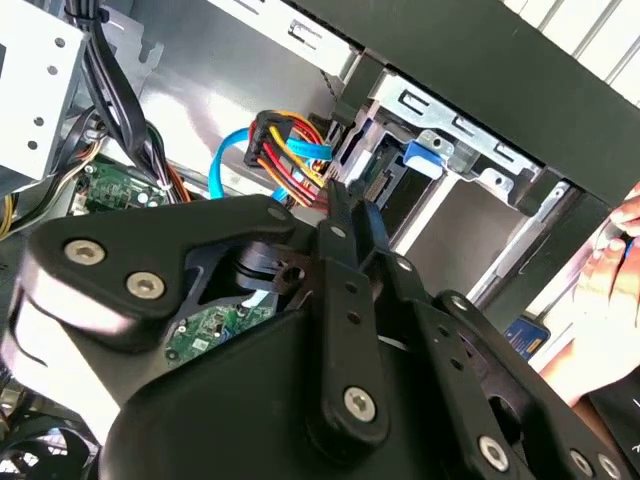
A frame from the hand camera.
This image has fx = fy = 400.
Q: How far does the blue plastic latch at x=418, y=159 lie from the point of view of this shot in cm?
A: That's 16.5 cm.
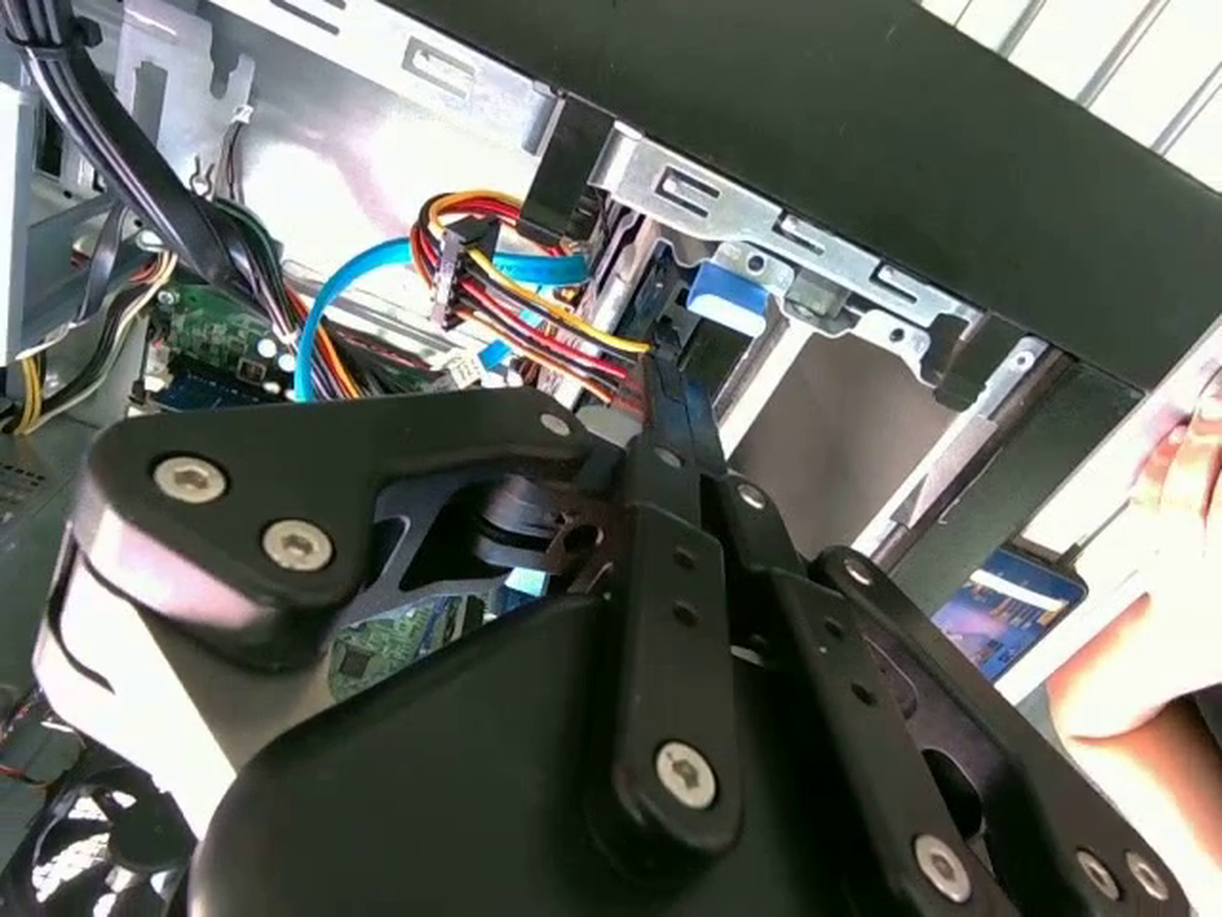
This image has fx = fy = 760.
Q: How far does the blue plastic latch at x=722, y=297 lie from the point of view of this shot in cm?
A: That's 15.3 cm.
